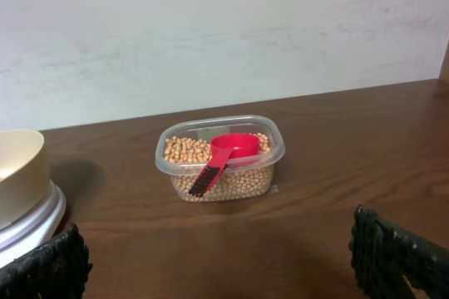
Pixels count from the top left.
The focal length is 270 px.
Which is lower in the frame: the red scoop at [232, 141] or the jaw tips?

The jaw tips are lower in the frame.

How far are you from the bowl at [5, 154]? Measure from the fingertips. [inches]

About 16 inches.

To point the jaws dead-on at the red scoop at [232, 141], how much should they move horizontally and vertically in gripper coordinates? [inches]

Shift 1 inch right and 3 inches down.

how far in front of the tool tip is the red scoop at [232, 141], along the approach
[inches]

About 11 inches.

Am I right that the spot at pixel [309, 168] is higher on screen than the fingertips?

Yes.

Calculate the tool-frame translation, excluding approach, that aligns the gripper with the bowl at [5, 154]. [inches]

Move 11 inches left and 4 inches down.

